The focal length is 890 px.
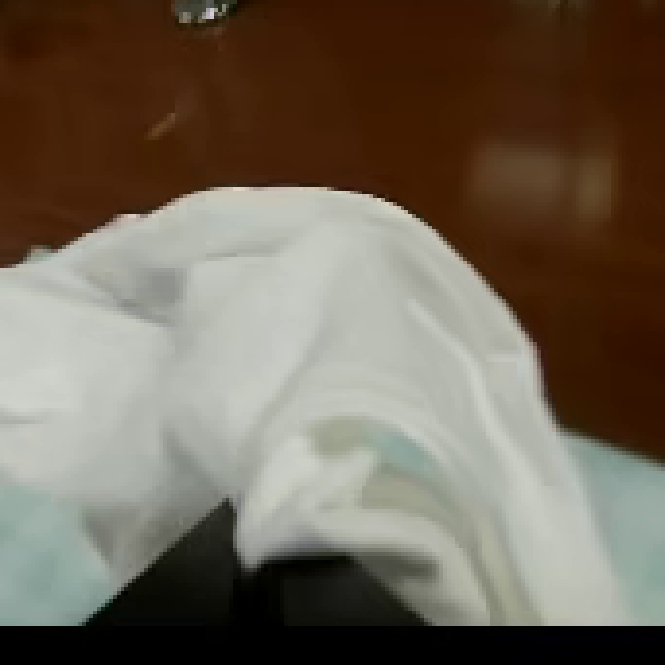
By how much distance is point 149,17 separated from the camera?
48.98 inches

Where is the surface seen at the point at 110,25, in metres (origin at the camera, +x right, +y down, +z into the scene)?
(-0.316, -0.440, 1.258)

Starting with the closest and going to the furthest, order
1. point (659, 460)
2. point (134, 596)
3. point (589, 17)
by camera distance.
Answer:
1. point (134, 596)
2. point (659, 460)
3. point (589, 17)

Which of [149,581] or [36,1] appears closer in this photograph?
[149,581]

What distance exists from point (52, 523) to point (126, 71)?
651mm

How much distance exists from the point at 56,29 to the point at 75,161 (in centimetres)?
32.1

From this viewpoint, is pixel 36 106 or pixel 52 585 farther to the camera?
pixel 36 106

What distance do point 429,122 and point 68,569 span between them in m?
0.590

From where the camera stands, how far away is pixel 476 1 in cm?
108.0

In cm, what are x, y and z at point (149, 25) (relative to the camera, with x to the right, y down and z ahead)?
(-25.4, -42.9, 123.1)

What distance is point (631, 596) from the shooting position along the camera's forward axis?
2.132 ft

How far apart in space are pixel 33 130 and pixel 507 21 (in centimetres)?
60.8

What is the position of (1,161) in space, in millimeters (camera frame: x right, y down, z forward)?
(-429, -223, 1127)

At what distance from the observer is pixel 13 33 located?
1.316 m

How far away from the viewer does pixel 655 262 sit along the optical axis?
0.806 metres

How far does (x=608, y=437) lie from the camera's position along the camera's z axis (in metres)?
0.719

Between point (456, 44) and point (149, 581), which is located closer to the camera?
point (149, 581)

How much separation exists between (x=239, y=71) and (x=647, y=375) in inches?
25.06

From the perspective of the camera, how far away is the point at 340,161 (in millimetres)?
973

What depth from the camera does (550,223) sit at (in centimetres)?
85.6

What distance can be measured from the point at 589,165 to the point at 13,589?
0.665 metres

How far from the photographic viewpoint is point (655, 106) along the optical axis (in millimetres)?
916

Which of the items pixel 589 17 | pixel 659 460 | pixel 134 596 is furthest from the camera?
pixel 589 17
